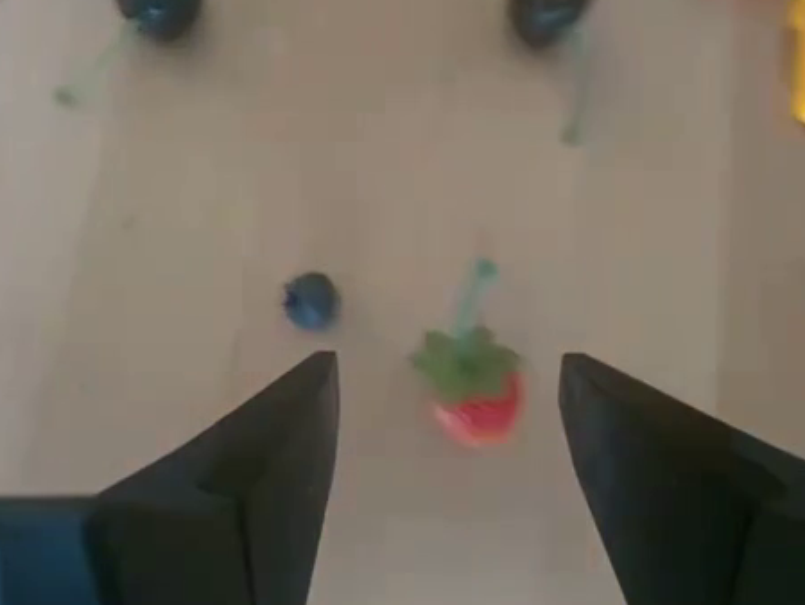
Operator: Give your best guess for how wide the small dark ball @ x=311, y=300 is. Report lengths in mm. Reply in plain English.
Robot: The small dark ball @ x=311, y=300 has a width of 15 mm.
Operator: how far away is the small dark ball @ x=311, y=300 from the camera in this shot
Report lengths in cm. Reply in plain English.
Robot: The depth of the small dark ball @ x=311, y=300 is 15.9 cm.
